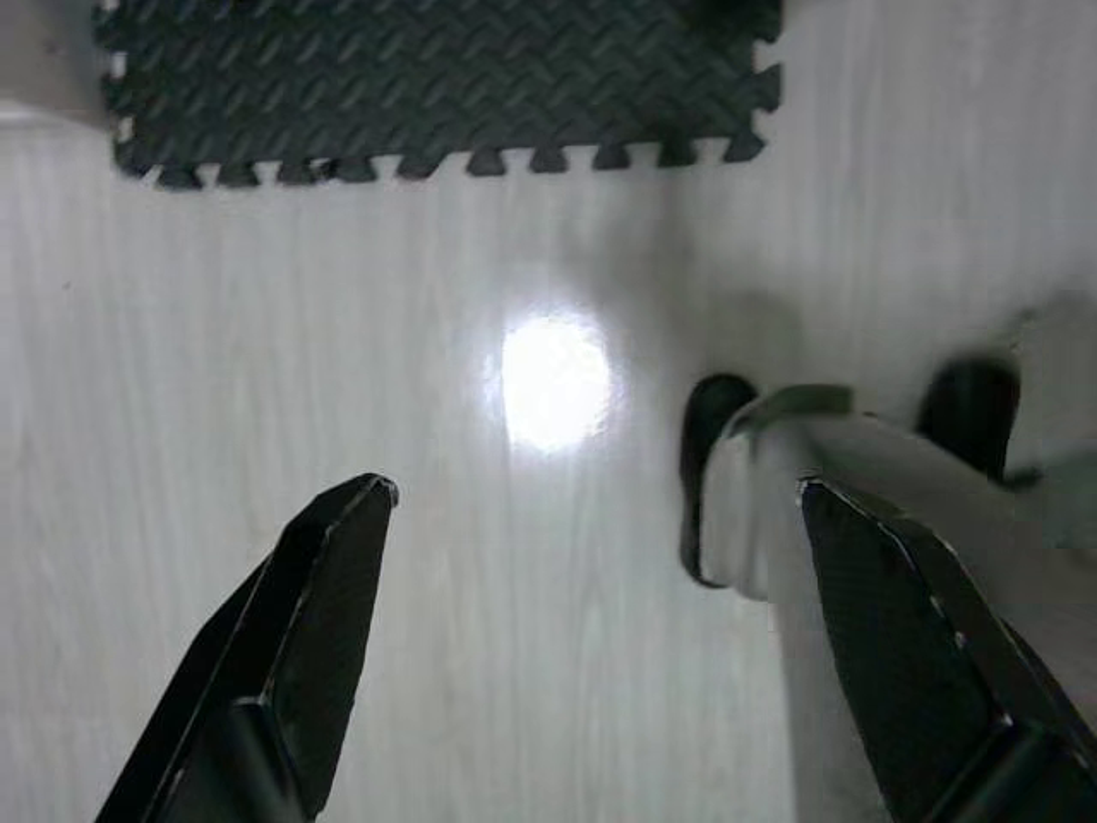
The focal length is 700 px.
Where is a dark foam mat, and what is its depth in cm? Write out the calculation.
Position in the image: (427, 76)
Edge pixels: (103, 94), (780, 94)
Size in pixels = 780 - 103 = 677 px
True size ≈ 58.9 cm
Distance from the camera = focal length × true size / size in pixels = 700 × 58.9 / 677 = 60.9 cm
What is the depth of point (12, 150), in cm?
64.4
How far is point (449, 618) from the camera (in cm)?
71.8
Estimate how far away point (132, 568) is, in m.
0.741
